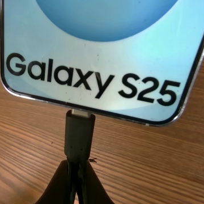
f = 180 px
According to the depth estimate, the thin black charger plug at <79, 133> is 0.079 m from the camera.
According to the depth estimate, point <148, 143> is 0.252 m from the camera.
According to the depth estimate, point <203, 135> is 0.231 m from the camera.
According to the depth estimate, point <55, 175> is 0.072 m from the camera.
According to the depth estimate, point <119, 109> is 0.070 m from the camera.
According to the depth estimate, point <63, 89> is 0.070 m from the camera.
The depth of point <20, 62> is 0.068 m.
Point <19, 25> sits 0.065 m from the camera.
